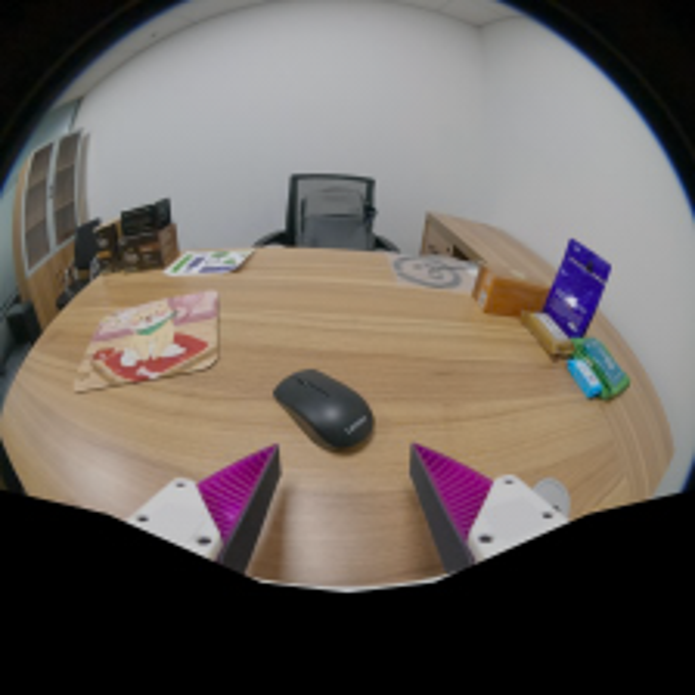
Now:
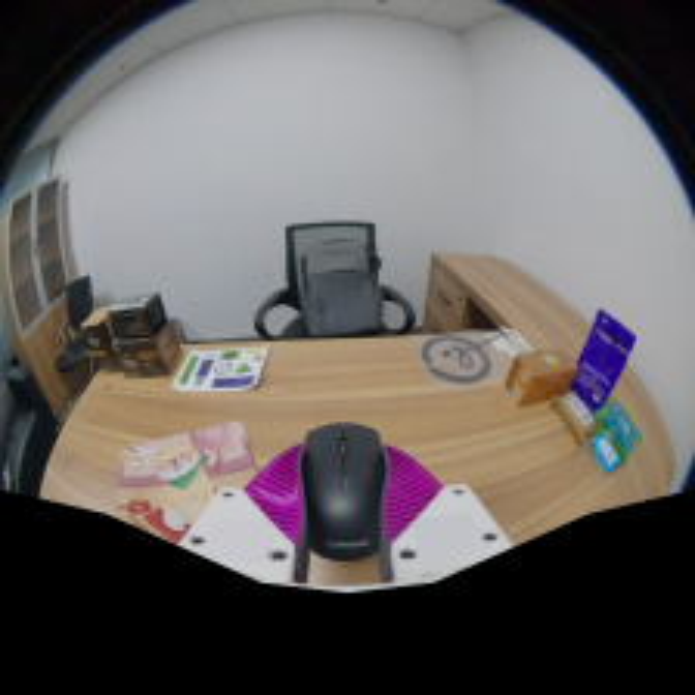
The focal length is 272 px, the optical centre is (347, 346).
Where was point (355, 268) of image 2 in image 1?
[350, 213]
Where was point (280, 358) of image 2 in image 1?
[263, 256]
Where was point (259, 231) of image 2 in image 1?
[266, 182]
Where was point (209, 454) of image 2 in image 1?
[180, 310]
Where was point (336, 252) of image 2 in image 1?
[334, 199]
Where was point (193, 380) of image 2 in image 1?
[184, 269]
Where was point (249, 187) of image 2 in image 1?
[262, 142]
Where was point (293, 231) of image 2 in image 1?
[297, 179]
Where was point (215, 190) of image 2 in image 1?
[230, 143]
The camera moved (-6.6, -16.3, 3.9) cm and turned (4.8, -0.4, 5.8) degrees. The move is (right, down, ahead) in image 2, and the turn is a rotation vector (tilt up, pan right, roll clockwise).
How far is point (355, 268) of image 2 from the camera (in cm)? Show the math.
Same point in image 1: (350, 213)
Lens distortion: too large to triangulate
Depth: about 111.4 cm
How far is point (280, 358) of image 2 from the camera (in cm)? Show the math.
Same point in image 1: (263, 256)
Lens distortion: too large to triangulate
Depth: about 55.9 cm
